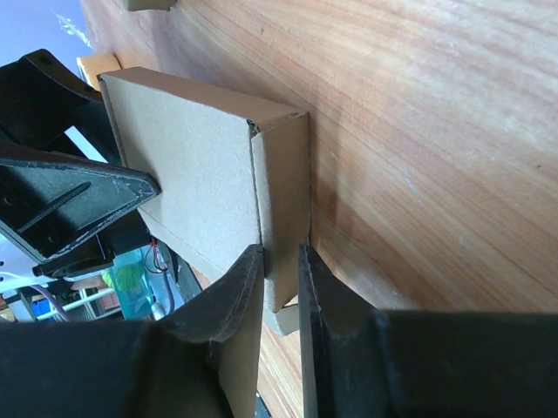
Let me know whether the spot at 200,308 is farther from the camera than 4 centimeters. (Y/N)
Y
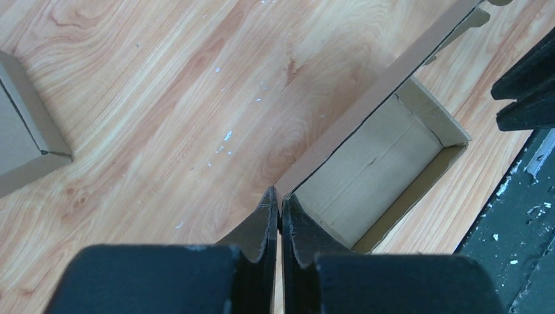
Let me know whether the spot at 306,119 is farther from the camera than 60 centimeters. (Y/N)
N
